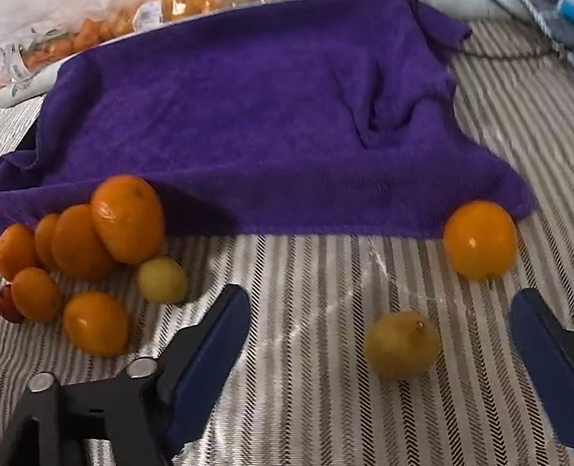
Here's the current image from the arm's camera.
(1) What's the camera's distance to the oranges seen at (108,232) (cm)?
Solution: 16.9 cm.
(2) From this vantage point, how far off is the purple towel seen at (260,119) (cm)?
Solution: It's roughly 25.0 cm from the lens.
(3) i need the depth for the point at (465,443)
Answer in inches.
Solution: It's about 4.7 in away.
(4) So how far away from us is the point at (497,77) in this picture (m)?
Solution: The camera is 0.228 m from the point at (497,77).
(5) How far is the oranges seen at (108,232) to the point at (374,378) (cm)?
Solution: Roughly 13.3 cm in a straight line.
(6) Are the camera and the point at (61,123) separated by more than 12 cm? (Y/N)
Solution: Y
